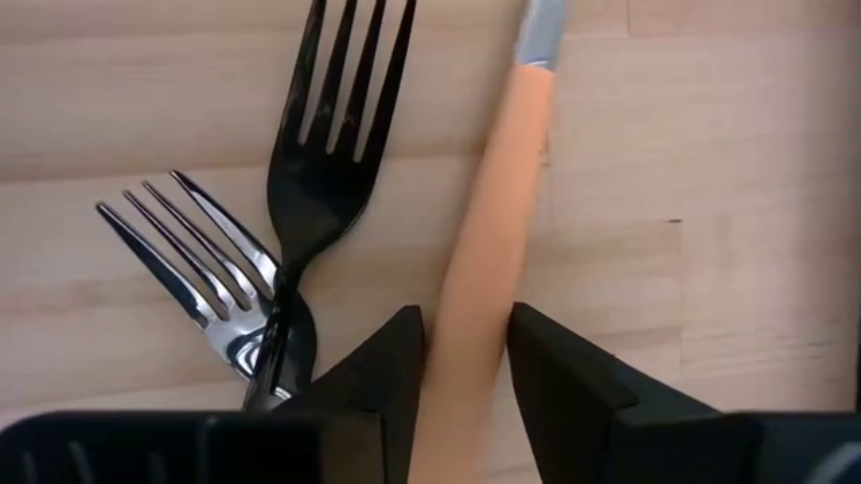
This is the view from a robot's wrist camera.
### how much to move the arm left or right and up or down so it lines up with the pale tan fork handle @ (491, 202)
right 0.3 cm, then up 3.1 cm

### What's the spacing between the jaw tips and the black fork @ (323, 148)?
approx. 5.4 cm

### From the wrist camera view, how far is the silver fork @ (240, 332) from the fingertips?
approx. 5.5 cm

